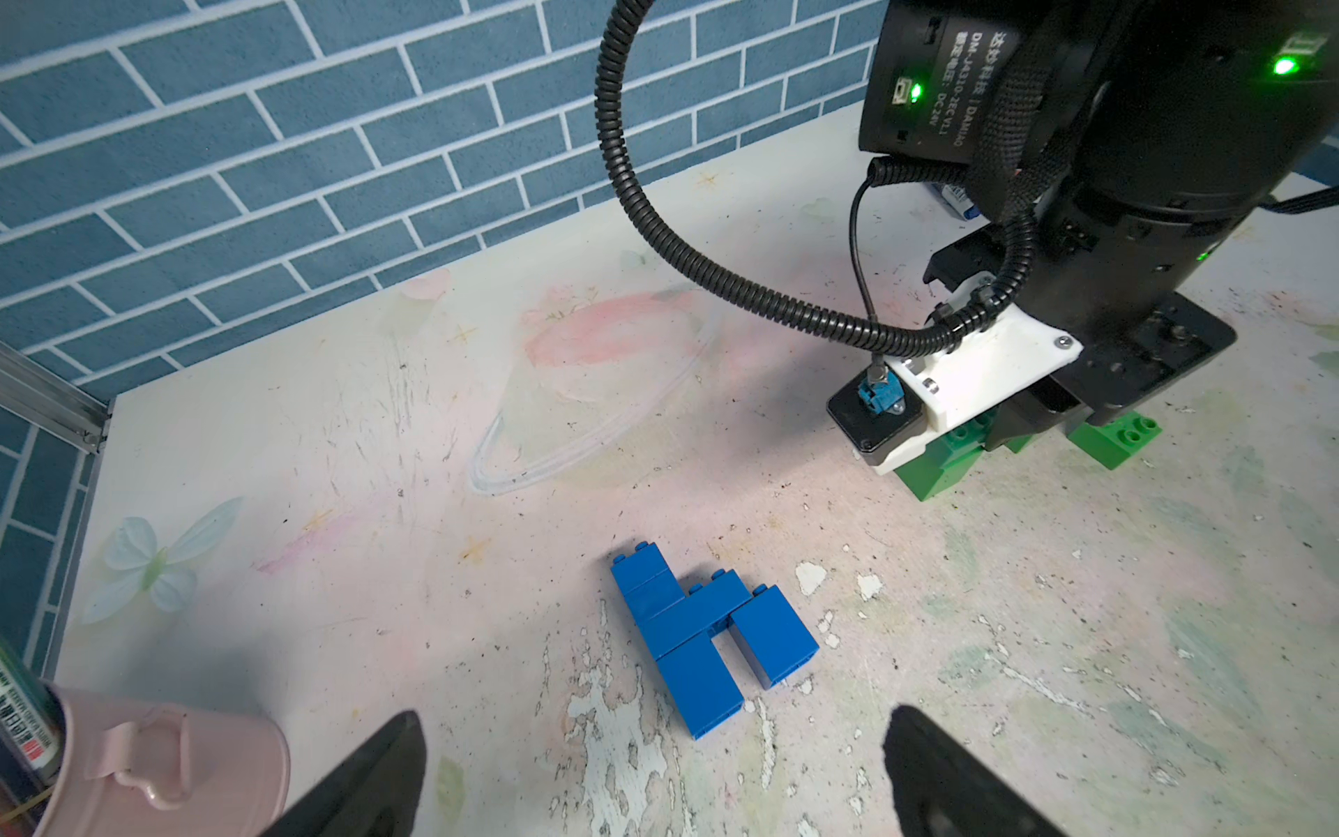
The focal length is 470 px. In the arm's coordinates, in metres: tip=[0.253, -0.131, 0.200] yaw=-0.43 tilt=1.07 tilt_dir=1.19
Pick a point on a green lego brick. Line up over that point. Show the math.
Green lego brick: at (1113, 443)
Going straight down, the gripper lands at: (685, 763)
Error right in the image ≈ 0.282 m
Error up in the image ≈ 0.160 m
Image right, in the arm's axes = (cos(yaw), sin(yaw)) = (cos(-0.43), sin(-0.43)) = (0.909, -0.417)
Image up, in the arm's axes = (-sin(yaw), cos(yaw)) = (0.417, 0.909)
Move = error right · image right + error up · image up = 0.282 · (0.909, -0.417) + 0.160 · (0.417, 0.909) = (0.323, 0.028) m
Target = tip + move = (0.253, -0.131) + (0.323, 0.028) = (0.576, -0.103) m
Distance to move = √(0.323² + 0.028²) = 0.324 m
Already lined up (within 0.02 m)? 0.324 ≥ 0.02, so no
